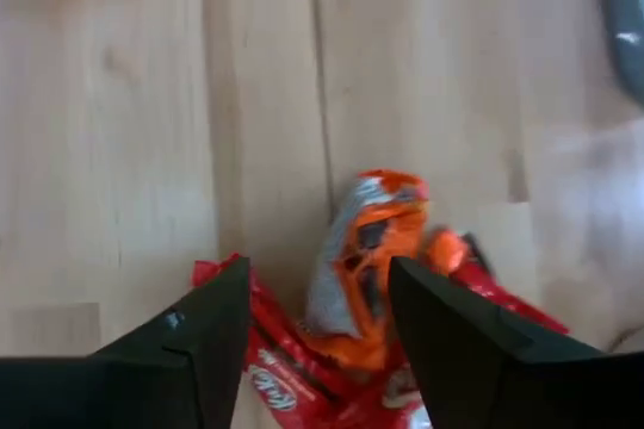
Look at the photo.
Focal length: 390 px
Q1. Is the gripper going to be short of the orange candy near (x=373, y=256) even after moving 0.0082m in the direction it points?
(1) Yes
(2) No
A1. 1

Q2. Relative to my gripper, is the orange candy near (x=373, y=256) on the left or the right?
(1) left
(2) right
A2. 2

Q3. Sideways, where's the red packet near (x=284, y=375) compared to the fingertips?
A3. 0.014m to the left.

